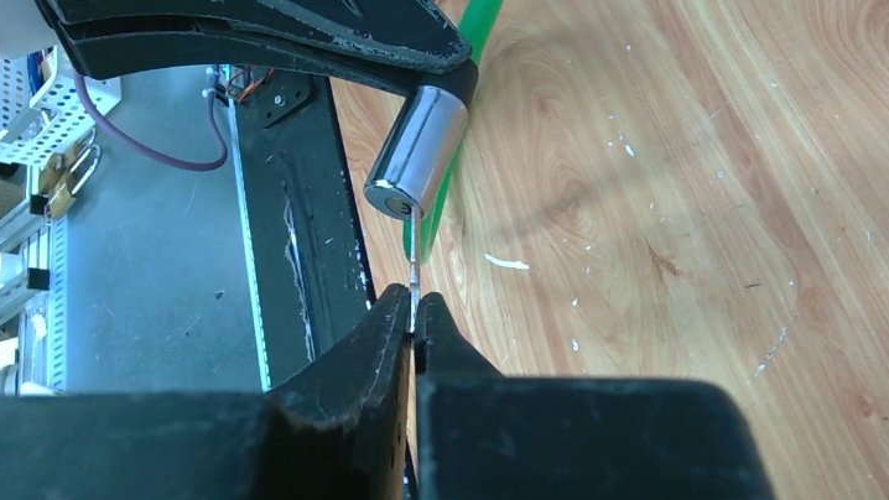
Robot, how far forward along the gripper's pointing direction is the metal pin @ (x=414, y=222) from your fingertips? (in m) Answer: 0.024 m
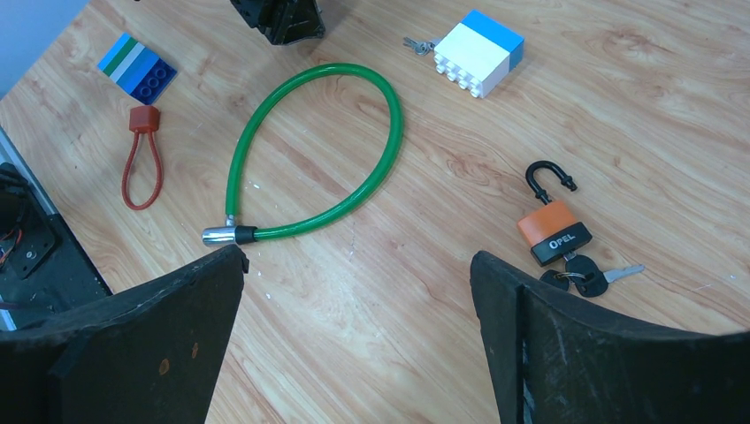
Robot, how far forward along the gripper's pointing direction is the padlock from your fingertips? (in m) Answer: 0.104 m
